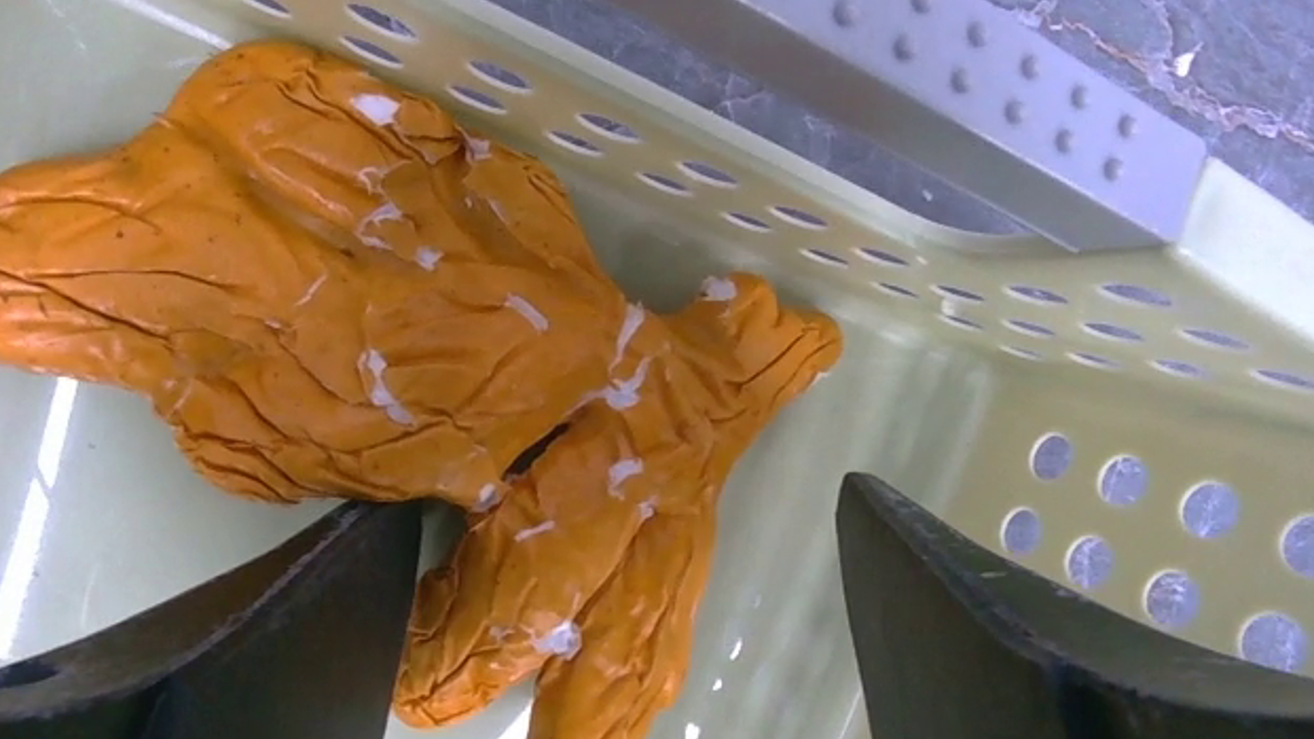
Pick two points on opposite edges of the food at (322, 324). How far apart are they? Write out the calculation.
True size ≈ 10.6 cm
Edge pixels: (70, 157), (703, 577)
Size in the image = √((703 − 70)² + (577 − 157)²) = 760 px
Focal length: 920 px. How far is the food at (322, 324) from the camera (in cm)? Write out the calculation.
Depth = focal length × true size / size in the image = 920 × 10.6 / 760 = 12.8 cm
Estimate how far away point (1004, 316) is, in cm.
14.2
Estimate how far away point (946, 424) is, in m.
0.183
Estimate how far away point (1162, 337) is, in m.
0.121
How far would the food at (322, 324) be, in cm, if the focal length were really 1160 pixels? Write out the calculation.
Depth = focal length × true size / size in the image = 1160 × 10.6 / 760 = 16.2 cm
